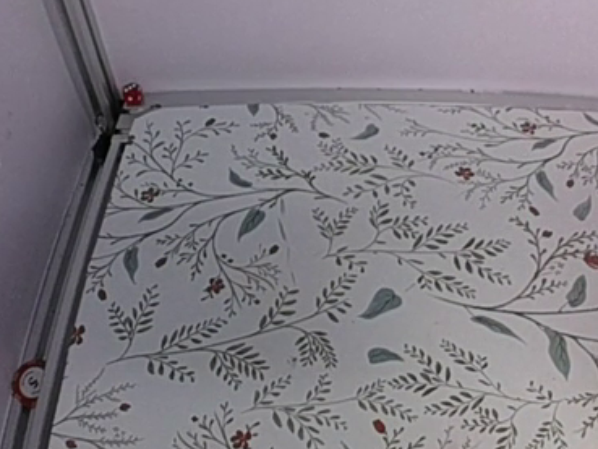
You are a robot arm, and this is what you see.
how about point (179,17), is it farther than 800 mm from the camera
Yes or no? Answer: No
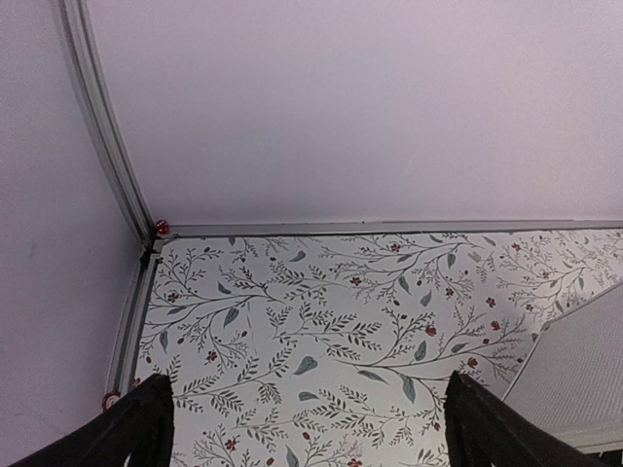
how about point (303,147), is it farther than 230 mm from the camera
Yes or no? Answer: Yes
